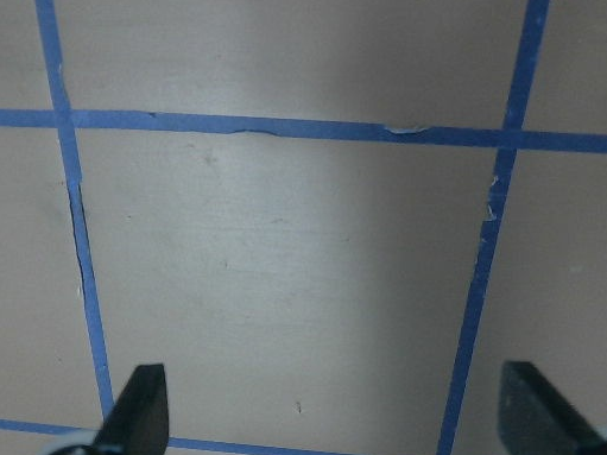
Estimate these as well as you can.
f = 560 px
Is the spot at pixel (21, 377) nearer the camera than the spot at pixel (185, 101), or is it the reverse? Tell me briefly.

The spot at pixel (185, 101) is the nearer one.

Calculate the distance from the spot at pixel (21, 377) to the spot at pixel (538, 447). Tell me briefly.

Looks like 37.0 centimeters.

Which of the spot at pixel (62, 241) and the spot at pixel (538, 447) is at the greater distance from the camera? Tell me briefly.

My answer is the spot at pixel (62, 241).

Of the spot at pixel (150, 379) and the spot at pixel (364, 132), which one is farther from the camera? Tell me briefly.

The spot at pixel (364, 132) sits farther back.

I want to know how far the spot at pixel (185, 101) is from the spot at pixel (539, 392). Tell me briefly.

I get 23.1 centimeters.

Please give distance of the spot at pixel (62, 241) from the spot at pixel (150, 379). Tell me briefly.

I get 23.6 centimeters.

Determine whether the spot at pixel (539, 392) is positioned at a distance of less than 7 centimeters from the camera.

Nope

